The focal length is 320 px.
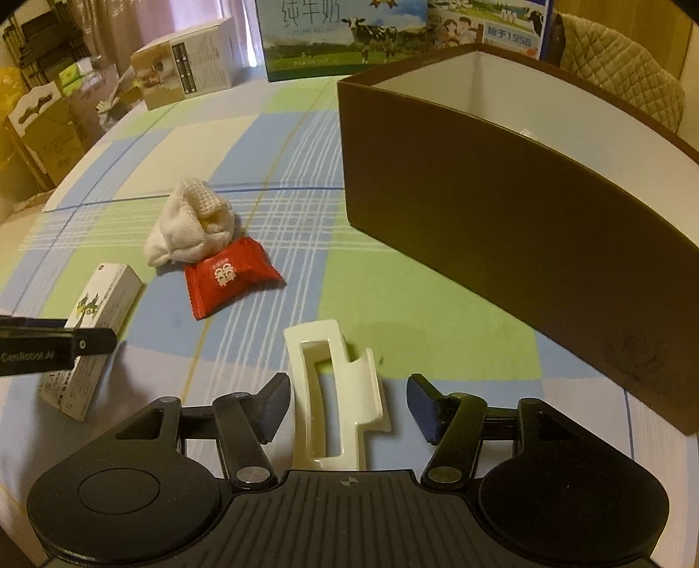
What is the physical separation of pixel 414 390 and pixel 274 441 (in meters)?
0.079

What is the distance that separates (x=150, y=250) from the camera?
22.8 cm

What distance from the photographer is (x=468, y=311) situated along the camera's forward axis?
0.684 ft

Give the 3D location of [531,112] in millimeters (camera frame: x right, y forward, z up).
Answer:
(207, 281, 215)

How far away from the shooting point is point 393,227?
0.225 meters

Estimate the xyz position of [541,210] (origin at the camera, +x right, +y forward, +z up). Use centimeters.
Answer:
(9.5, 13.6, 4.5)

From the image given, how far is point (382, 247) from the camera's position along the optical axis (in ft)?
0.801

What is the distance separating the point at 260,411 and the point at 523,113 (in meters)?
0.390

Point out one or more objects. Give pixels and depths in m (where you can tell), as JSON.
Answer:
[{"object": "small printed box", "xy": [188, 65], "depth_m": 0.417}, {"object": "open-topped brown box", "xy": [502, 218], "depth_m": 0.157}, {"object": "cream hair clip", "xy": [331, 393]}]

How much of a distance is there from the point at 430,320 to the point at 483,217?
2.94 inches

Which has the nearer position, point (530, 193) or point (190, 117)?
point (530, 193)

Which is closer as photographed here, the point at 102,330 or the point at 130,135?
the point at 102,330

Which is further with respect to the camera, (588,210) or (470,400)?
(588,210)

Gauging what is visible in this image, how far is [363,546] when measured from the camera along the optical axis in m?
0.041

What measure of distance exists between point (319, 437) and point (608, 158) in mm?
389

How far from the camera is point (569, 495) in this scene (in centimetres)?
4.4

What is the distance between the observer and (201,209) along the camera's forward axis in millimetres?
224

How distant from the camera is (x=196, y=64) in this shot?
0.419 m
